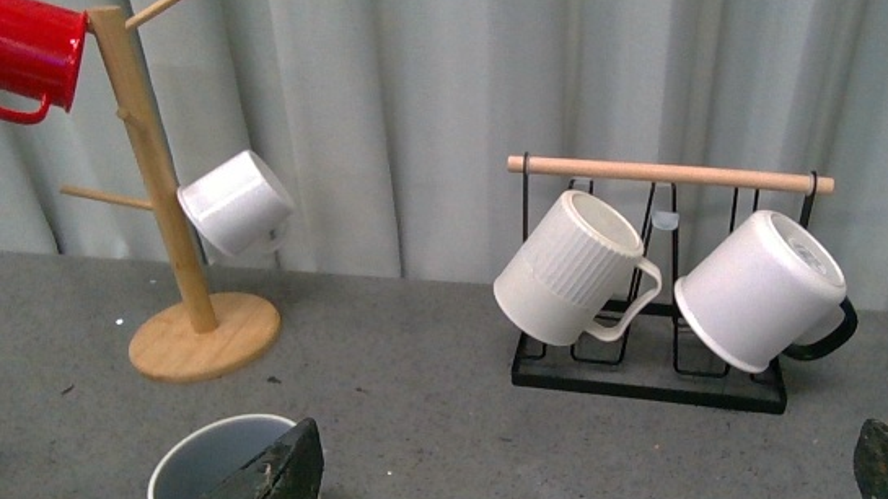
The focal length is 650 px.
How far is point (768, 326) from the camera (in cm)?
45.1
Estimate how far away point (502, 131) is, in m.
0.600
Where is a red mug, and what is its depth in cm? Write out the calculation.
Pixel: (41, 36)
Edges: (43, 4), (43, 118)
Span in pixels = 118 - 4 = 114 px
Real span ≈ 7.5 cm
Depth = focal length * real span / span in pixels = 650 * 7.5 / 114 = 42.8 cm
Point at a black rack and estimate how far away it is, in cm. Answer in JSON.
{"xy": [660, 362], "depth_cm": 57.3}
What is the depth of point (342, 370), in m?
0.568
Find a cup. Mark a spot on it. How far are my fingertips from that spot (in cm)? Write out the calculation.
Where the fingertips would meet: pixel (573, 435), depth ≈ 10.0 cm
Cup: pixel (580, 256), depth ≈ 46.5 cm
Forward = object depth - fingertip depth = 46.5 - 10.0 = 36.5 cm
Right of the fingertips ≈ 3.4 cm
Down from the fingertips ≈ -4.6 cm
Total distance = sqrt(forward^2 + right^2 + down^2) = sqrt(36.5^2 + 3.4^2 + (-4.6)^2) = 36.9 cm
